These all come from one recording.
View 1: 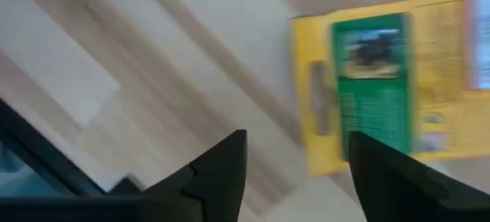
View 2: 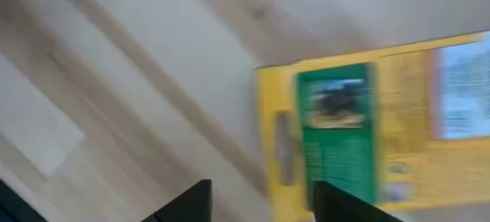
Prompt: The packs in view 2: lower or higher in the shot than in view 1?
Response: Lower.

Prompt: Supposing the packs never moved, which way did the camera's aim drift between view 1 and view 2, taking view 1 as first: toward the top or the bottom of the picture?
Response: The top.

